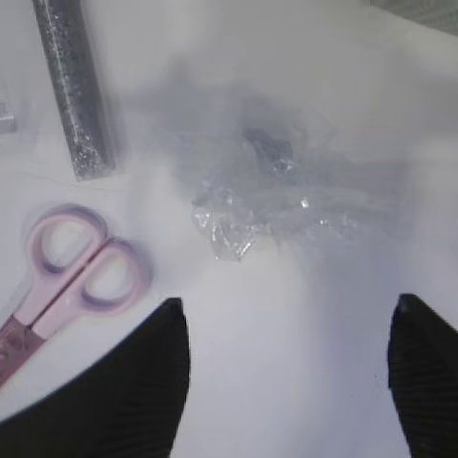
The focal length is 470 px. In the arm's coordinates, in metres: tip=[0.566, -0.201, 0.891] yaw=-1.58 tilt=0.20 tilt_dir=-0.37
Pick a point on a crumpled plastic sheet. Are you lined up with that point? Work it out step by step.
Crumpled plastic sheet: at (276, 205)
Spot straight below the gripper: (268, 216)
Gap right in the picture ≈ 0.004 m
Gap up in the picture ≈ 0.005 m
Picture right, in the arm's axes = (cos(yaw), sin(yaw)) = (cos(-1.58), sin(-1.58)) = (-0.009, -1.000)
Picture up, in the arm's axes = (-sin(yaw), cos(yaw)) = (1.000, -0.009)
Move = gap right × picture right + gap up × picture up = 0.004 × (-0.009, -1.000) + 0.005 × (1.000, -0.009) = (0.005, -0.004) m
Goal = tip + move = (0.566, -0.201) + (0.005, -0.004) = (0.571, -0.205) m
Distance to move = √(0.005² + (-0.004)²) = 0.006 m
Lined up (within 0.02 m)? 0.006 < 0.02, so yes
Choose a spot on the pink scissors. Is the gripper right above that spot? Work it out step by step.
Pink scissors: at (66, 282)
Spot straight below the gripper: (268, 216)
Gap right in the picture ≈ -0.090 m
Gap up in the picture ≈ -0.026 m
Picture right, in the arm's axes = (cos(yaw), sin(yaw)) = (cos(-1.58), sin(-1.58)) = (-0.009, -1.000)
Picture up, in the arm's axes = (-sin(yaw), cos(yaw)) = (1.000, -0.009)
Move = gap right × picture right + gap up × picture up = -0.090 × (-0.009, -1.000) + (-0.026) × (1.000, -0.009) = (-0.025, 0.090) m
Goal = tip + move = (0.566, -0.201) + (-0.025, 0.090) = (0.541, -0.111) m
Distance to move = √((-0.025)² + 0.090²) = 0.093 m
Lined up (within 0.02 m)? 0.093 ≥ 0.02, so no
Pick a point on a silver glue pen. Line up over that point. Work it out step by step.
Silver glue pen: at (73, 91)
Spot straight below the gripper: (268, 216)
Gap right in the picture ≈ -0.079 m
Gap up in the picture ≈ 0.055 m
Picture right, in the arm's axes = (cos(yaw), sin(yaw)) = (cos(-1.58), sin(-1.58)) = (-0.009, -1.000)
Picture up, in the arm's axes = (-sin(yaw), cos(yaw)) = (1.000, -0.009)
Move = gap right × picture right + gap up × picture up = -0.079 × (-0.009, -1.000) + 0.055 × (1.000, -0.009) = (0.056, 0.079) m
Goal = tip + move = (0.566, -0.201) + (0.056, 0.079) = (0.622, -0.122) m
Distance to move = √(0.056² + 0.079²) = 0.097 m
Lined up before moving (within 0.02 m)? 0.097 ≥ 0.02, so no
